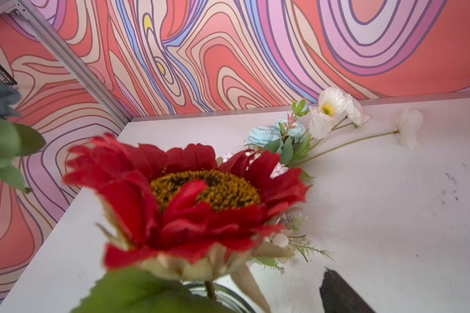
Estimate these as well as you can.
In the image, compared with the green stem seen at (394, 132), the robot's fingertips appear lower.
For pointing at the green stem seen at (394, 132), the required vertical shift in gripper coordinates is down.
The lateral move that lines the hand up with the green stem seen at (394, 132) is 26.2 centimeters to the right.
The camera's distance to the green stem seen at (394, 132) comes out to 35.8 centimeters.
